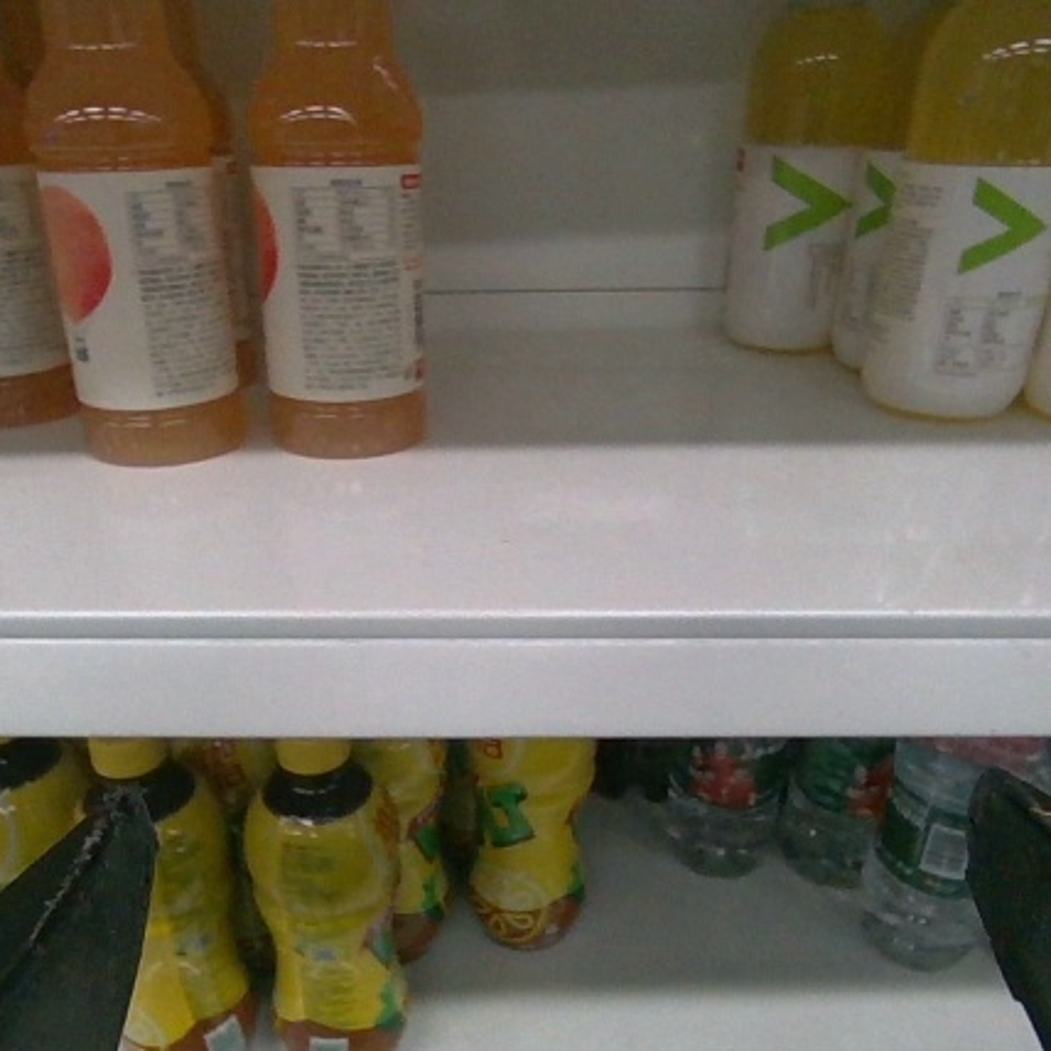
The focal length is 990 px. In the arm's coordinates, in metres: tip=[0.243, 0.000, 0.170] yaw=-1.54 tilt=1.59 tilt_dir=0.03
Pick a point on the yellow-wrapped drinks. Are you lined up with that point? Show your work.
Yellow-wrapped drinks: at (320, 912)
Spot straight below the gripper: below the picture
Error right in the picture ≈ -0.069 m
Error up in the picture ≈ 0.218 m
Picture right, in the arm's axes = (cos(yaw), sin(yaw)) = (cos(-1.54), sin(-1.54)) = (0.031, -1.000)
Picture up, in the arm's axes = (-sin(yaw), cos(yaw)) = (1.000, 0.031)
Move = error right * picture right + error up * picture up = -0.069 * (0.031, -1.000) + 0.218 * (1.000, 0.031) = (0.216, 0.076) m
Goal = tip + move = (0.243, 0.000) + (0.216, 0.076) = (0.459, 0.076) m
Distance to move = sqrt(0.216^2 + 0.076^2) = 0.229 m
Lined up (within 0.02 m)? 0.229 >= 0.02, so no
